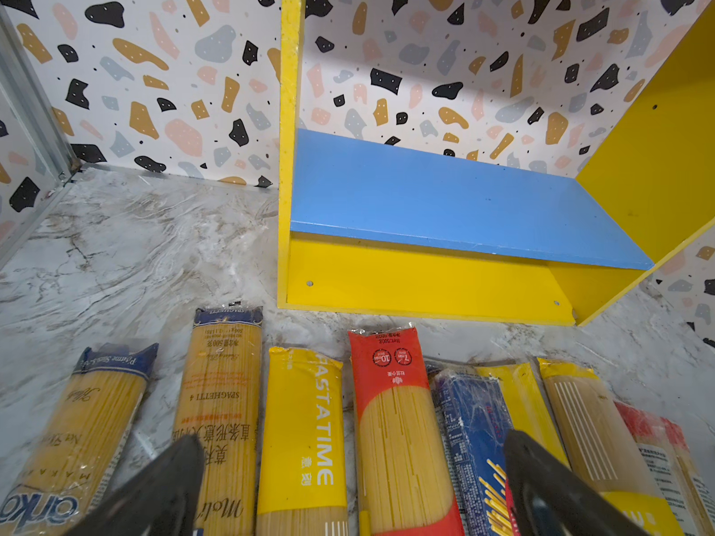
Prompt: Would the yellow-ended packet at (303,464) remain out ahead of the end effector after it moves 7.2 centimeters forward?
Response: yes

Prompt: Before grasping the yellow-ended packet at (303,464), should you move the gripper right?
Response: no

